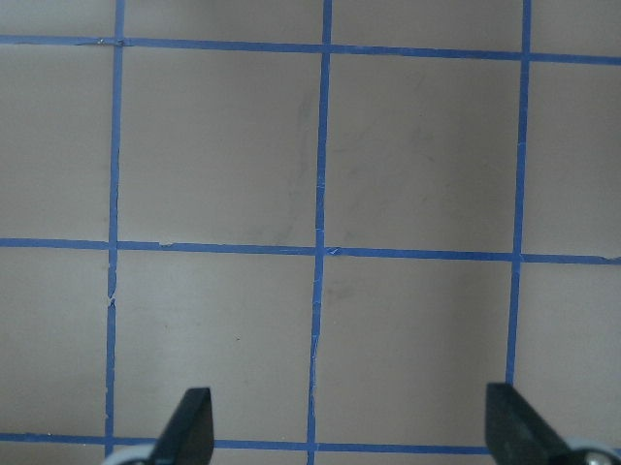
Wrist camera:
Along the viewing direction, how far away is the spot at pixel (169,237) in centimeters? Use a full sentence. By my estimate, the spot at pixel (169,237) is 52.7 centimeters from the camera.
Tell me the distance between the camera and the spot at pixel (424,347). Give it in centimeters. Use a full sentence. The depth of the spot at pixel (424,347) is 53.4 centimeters.
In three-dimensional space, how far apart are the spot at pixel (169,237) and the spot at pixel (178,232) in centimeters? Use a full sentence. The real-world distance between the spot at pixel (169,237) and the spot at pixel (178,232) is approximately 1.2 centimeters.
